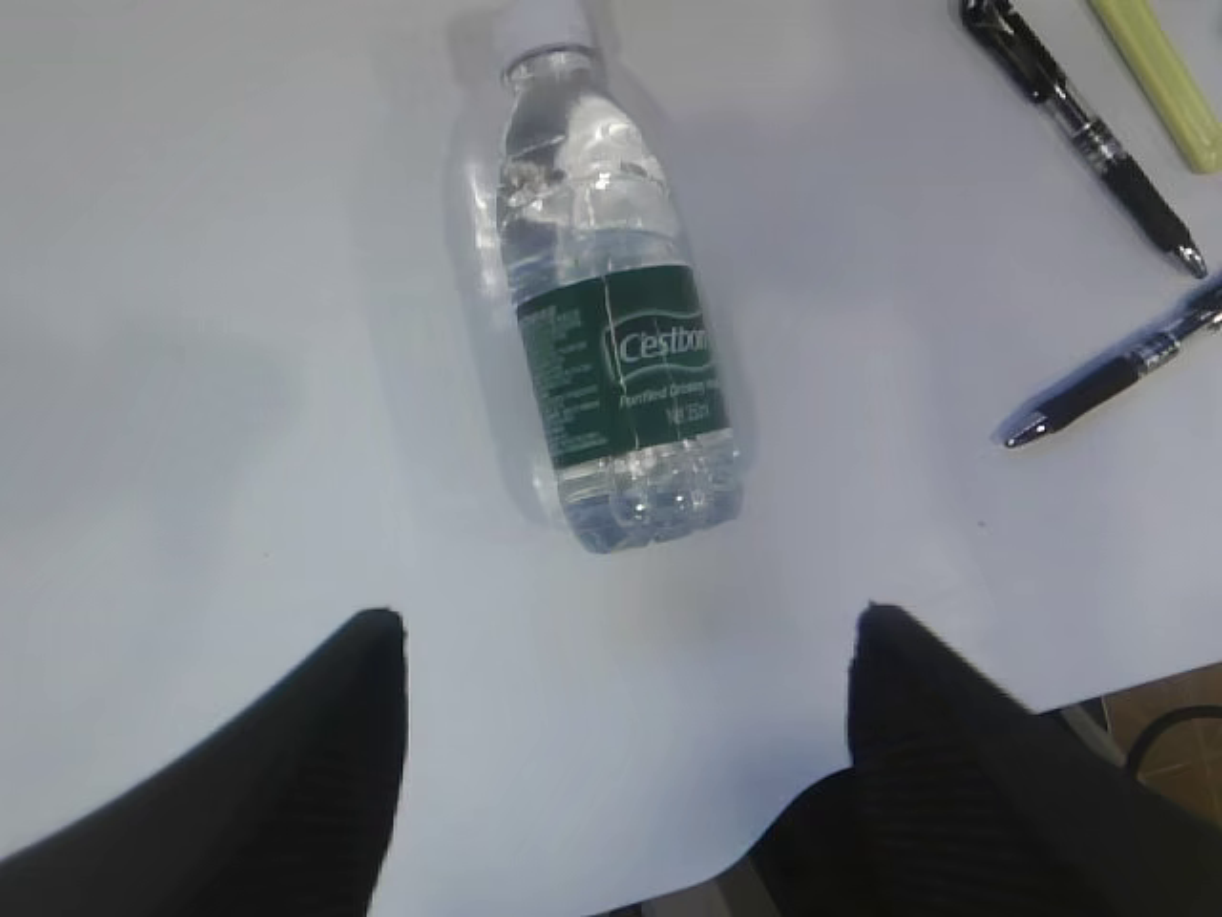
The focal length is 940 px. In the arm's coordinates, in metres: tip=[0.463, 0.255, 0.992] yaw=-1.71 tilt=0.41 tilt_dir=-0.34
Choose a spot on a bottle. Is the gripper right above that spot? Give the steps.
Bottle: pixel (604, 297)
Where the gripper would land: (567, 534)
Error right in the picture ≈ 0.009 m
Error up in the picture ≈ 0.075 m
Picture right, in the arm's axes = (cos(yaw), sin(yaw)) = (cos(-1.71), sin(-1.71)) = (-0.139, -0.990)
Picture up, in the arm's axes = (-sin(yaw), cos(yaw)) = (0.990, -0.139)
Move = error right · picture right + error up · picture up = 0.009 · (-0.139, -0.990) + 0.075 · (0.990, -0.139) = (0.073, -0.019) m
New position = tip + move = (0.463, 0.255) + (0.073, -0.019) = (0.536, 0.236) m
Length of the move = √(0.073² + (-0.019)²) = 0.075 m
Lined up (within 0.02 m)? 0.075 ≥ 0.02, so no
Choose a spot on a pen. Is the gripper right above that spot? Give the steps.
Pen: pixel (1117, 167)
Where the gripper would land: (567, 534)
Error right in the picture ≈ 0.200 m
Error up in the picture ≈ 0.136 m
Picture right, in the arm's axes = (cos(yaw), sin(yaw)) = (cos(-1.71), sin(-1.71)) = (-0.139, -0.990)
Picture up, in the arm's axes = (-sin(yaw), cos(yaw)) = (0.990, -0.139)
Move = error right · picture right + error up · picture up = 0.200 · (-0.139, -0.990) + 0.136 · (0.990, -0.139) = (0.107, -0.217) m
New position = tip + move = (0.463, 0.255) + (0.107, -0.217) = (0.570, 0.038) m
Length of the move = √(0.107² + (-0.217)²) = 0.242 m
Lined up (within 0.02 m)? 0.242 ≥ 0.02, so no
